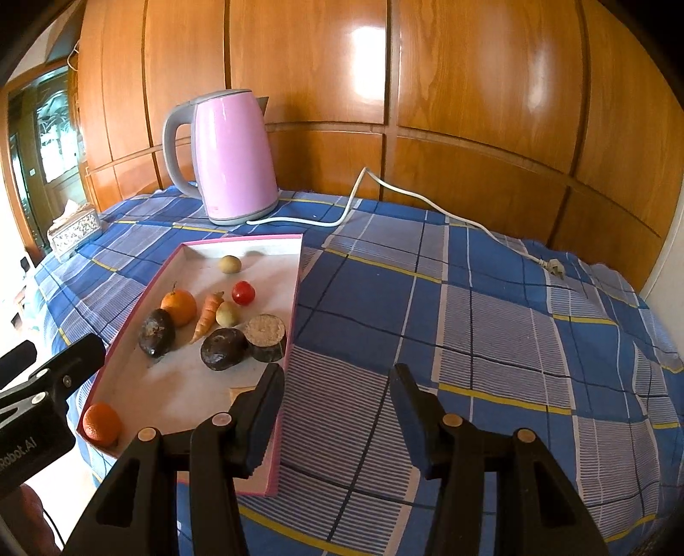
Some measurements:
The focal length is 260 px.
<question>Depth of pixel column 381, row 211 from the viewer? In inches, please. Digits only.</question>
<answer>18.1</answer>
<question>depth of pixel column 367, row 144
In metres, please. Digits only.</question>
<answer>0.447</answer>
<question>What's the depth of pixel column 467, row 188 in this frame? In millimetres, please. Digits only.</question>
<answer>428</answer>
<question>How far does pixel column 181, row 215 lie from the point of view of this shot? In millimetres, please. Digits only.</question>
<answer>490</answer>
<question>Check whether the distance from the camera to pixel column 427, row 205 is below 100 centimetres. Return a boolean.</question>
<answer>True</answer>
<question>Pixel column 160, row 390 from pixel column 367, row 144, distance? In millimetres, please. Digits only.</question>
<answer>511</answer>
